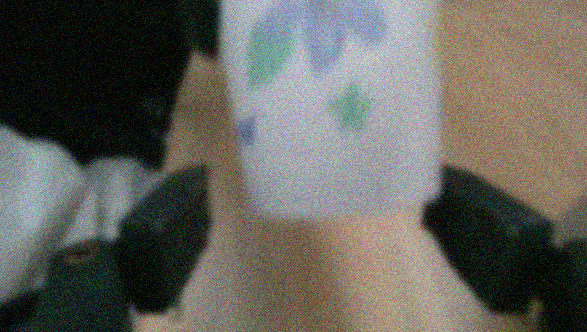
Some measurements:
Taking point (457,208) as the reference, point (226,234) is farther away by 16.0 cm.
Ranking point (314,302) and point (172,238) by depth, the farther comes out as point (314,302).
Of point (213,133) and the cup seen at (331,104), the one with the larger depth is point (213,133).
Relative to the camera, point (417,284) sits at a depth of 18.9 cm.
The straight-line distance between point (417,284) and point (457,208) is 13.3 cm.
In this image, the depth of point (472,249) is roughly 7.4 cm.
